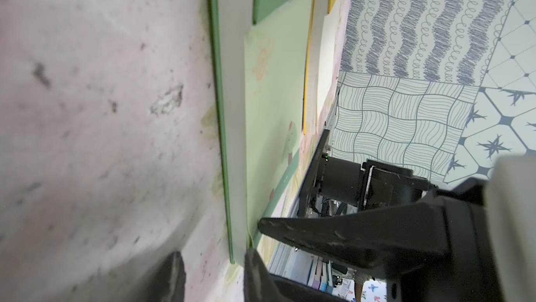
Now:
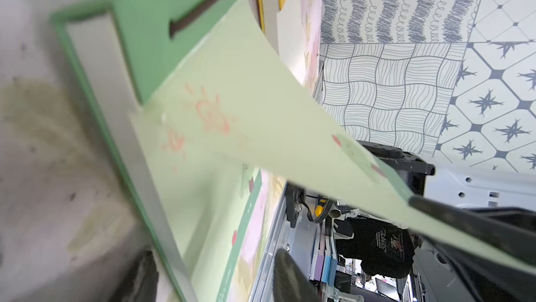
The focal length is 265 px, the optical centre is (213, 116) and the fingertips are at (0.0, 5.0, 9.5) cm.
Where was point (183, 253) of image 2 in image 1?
[248, 178]
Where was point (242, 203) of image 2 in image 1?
[281, 170]
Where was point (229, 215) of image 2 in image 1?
[274, 174]
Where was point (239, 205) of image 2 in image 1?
[280, 169]
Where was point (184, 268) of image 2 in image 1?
[246, 190]
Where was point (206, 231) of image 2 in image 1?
[261, 174]
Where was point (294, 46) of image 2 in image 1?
[328, 54]
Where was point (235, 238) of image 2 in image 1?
[272, 196]
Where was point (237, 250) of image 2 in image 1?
[272, 207]
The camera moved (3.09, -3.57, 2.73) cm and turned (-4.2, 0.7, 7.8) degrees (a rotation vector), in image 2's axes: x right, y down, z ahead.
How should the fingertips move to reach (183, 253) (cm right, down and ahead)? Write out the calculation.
Same point in image 1: (248, 178)
Lens distortion: small
Corrected for the turn = (248, 178) rotated by (4.2, -0.7, -7.8) degrees = (251, 153)
Disparity in y = 153 - 253 = -100 px
Pixels from centre = 153 - 116 = 37 px
Depth = (focal length * move down - pixels from centre * move ahead) / disparity = (265 * (-3.57) - 37 * 2.73) / (-100) = (-946.05 - 101.01) / (-100) = -1047.06 / (-100) = 10.5 cm
Right of the camera: about -1.2 cm
Down from the camera: about 5.1 cm
Offset = (right, down, depth) - fingertips = (-1.2, 5.1, 10.5) - (0.0, 5.0, 9.5) = (-1.2, 0.1, 1.0) cm
Between the fingers? maybe
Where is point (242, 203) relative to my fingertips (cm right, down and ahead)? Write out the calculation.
Same point in image 1: (281, 170)
Lens distortion: small
Corrected for the turn = (281, 170) rotated by (4.2, -0.7, -7.8) degrees = (282, 141)
Disparity in y = 141 - 203 = -62 px
Pixels from centre = 141 - 116 = 25 px
Depth = (focal length * move down - pixels from centre * move ahead) / disparity = (265 * (-3.57) - 25 * 2.73) / (-62) = (-946.05 - 68.25) / (-62) = -1014.3 / (-62) = 16.4 cm
Right of the camera: about 1.8 cm
Down from the camera: about 5.0 cm
Offset = (right, down, depth) - fingertips = (1.8, 5.0, 16.4) - (0.0, 5.0, 9.5) = (1.8, 0.0, 6.9) cm
Between the fingers? no
